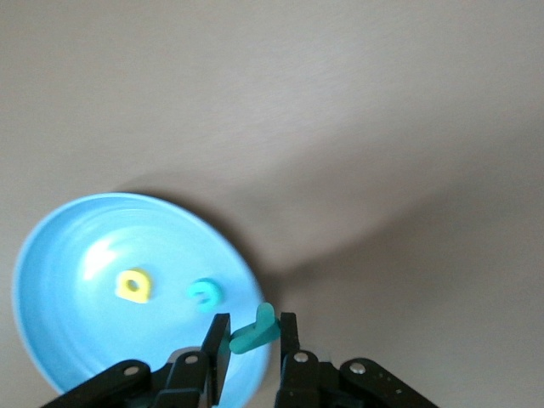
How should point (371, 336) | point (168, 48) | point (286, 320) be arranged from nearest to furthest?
point (286, 320), point (168, 48), point (371, 336)

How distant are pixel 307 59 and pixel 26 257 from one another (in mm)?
246

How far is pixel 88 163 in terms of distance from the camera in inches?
9.69

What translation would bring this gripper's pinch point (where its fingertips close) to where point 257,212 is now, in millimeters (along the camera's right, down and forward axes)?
(-2, -59, 71)

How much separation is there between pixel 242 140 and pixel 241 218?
0.181 ft

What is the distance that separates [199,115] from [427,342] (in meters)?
0.230

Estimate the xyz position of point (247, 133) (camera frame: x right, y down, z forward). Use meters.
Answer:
(-0.018, -0.051, 0.224)

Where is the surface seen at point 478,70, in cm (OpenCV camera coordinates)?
(12.3, -8.3, 19.7)

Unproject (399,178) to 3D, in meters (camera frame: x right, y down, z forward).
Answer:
(0.082, -0.019, 0.217)

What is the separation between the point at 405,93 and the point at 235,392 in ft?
0.795

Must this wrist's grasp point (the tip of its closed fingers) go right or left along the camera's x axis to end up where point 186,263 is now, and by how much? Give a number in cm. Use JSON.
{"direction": "left", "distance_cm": 5.4}

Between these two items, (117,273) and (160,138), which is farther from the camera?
(117,273)

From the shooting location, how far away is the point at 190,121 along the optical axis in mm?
228

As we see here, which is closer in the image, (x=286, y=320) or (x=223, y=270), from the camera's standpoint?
(x=286, y=320)

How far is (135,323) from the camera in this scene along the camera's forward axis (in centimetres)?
26.1

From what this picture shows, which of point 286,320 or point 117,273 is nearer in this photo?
point 286,320

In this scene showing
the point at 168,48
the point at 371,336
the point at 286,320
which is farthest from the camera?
the point at 371,336

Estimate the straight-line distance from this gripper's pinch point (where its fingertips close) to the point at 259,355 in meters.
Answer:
0.082

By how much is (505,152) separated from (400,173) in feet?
0.209

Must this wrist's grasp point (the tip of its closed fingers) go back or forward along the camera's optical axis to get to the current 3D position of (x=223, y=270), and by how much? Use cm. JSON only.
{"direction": "forward", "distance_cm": 7.0}

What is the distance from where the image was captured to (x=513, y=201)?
0.687ft

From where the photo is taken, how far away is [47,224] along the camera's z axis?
23.3 cm

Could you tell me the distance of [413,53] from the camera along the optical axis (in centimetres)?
20.0

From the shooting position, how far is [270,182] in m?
0.229

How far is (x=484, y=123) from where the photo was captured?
7.98 inches

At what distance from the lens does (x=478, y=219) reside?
215mm
